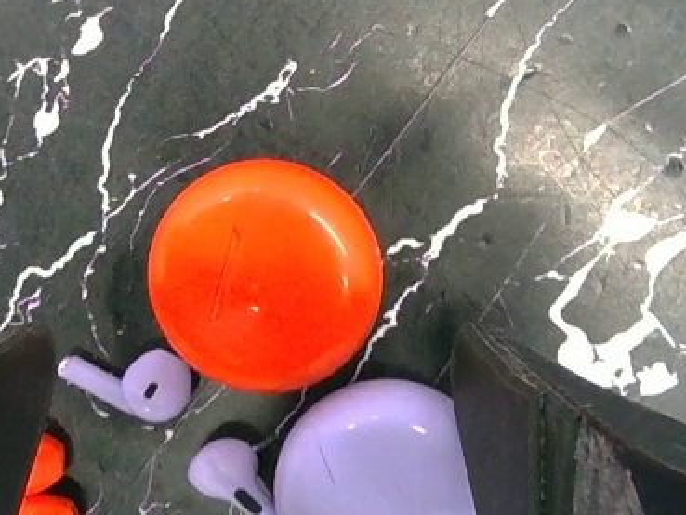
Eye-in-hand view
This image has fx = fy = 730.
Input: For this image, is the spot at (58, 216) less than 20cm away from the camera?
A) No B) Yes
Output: B) Yes
